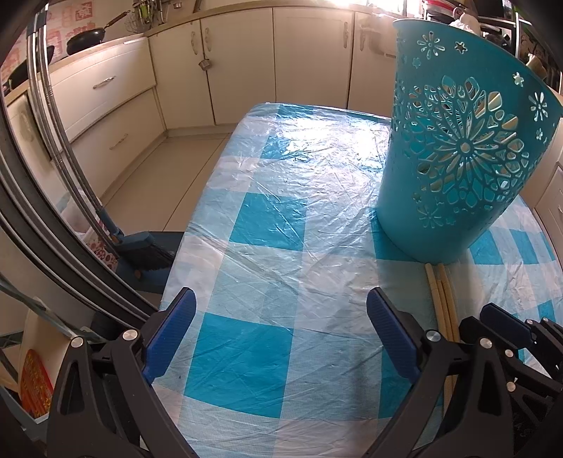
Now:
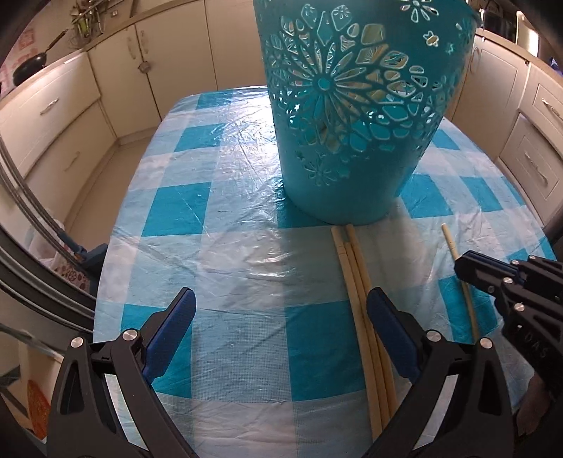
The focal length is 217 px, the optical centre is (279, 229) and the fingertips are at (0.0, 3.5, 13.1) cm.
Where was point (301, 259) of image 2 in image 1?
[397, 290]
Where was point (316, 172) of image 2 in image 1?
[427, 215]
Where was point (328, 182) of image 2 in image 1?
[433, 226]
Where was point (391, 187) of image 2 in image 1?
[473, 237]
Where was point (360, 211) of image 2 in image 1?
[445, 254]
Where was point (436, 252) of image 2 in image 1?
[490, 296]
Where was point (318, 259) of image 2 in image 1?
[411, 292]
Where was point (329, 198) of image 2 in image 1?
[428, 239]
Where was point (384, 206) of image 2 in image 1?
[462, 252]
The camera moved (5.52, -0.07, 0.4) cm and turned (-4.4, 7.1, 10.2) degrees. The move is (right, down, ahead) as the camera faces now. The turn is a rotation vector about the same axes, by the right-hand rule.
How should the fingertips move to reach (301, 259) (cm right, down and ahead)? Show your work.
In image 1: (397, 290)
Lens distortion: too large to triangulate
Depth ≈ 13.6 cm
Right of the camera = (x - centre x) × depth / focal length = (301 - 279) × 13.6 / 217 = 1.4 cm
Down from the camera = (y - centre y) × depth / focal length = (259 - 229) × 13.6 / 217 = 1.9 cm
Offset = (right, down, depth) - fingertips = (1.4, 1.9, 13.6) - (0.0, 3.5, 13.1) = (1.4, -1.6, 0.5) cm
Would the fingertips close on that exact spot? maybe
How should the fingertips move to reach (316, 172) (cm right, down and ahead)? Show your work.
In image 1: (427, 215)
Lens distortion: too large to triangulate
Depth ≈ 12.1 cm
Right of the camera = (x - centre x) × depth / focal length = (316 - 279) × 12.1 / 217 = 2.1 cm
Down from the camera = (y - centre y) × depth / focal length = (172 - 229) × 12.1 / 217 = -3.2 cm
Offset = (right, down, depth) - fingertips = (2.1, -3.2, 12.1) - (0.0, 3.5, 13.1) = (2.1, -6.7, -1.0) cm
Would the fingertips close on that exact spot? no
